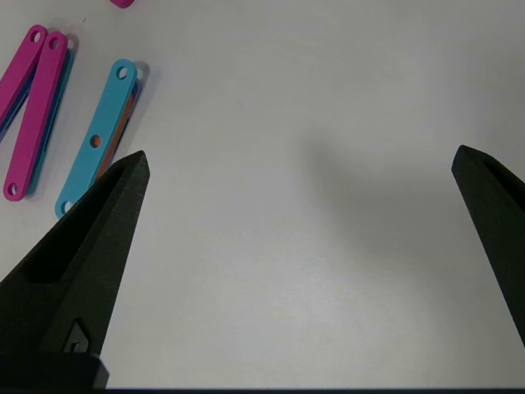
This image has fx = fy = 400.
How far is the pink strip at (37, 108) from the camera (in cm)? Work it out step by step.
Real size ≈ 12.8 cm
Opposite edges: (13, 200), (59, 32)
Size in pixels = √((59 - 13)² + (200 - 32)²) = 174 px
Depth = focal length × real size / size in pixels = 400 × 12.8 / 174 = 29.4 cm
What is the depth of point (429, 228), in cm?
21.2
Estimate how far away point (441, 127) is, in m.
0.217
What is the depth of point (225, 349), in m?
0.237
